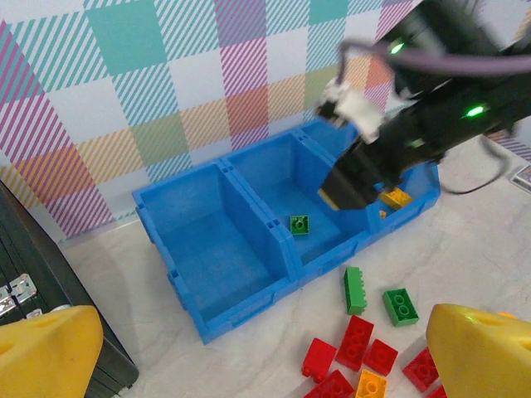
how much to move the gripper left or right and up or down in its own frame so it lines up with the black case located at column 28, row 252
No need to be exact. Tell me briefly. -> Go 222 mm to the left and 107 mm down.
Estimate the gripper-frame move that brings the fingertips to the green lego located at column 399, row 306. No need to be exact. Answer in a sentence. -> Go 200 mm to the right, 270 mm down and 284 mm forward.
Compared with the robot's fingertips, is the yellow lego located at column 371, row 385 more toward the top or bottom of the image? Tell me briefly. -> The yellow lego located at column 371, row 385 is closer to the bottom edge than the robot's fingertips.
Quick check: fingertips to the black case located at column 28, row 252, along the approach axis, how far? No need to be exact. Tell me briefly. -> Close to 187 mm.
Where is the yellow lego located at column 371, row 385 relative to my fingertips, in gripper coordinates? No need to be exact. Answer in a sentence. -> Go 136 mm to the right, 308 mm down and 189 mm forward.
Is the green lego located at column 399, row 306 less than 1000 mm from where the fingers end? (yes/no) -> yes
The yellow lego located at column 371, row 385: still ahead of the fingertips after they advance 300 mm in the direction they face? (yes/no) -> no
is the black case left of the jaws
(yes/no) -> yes
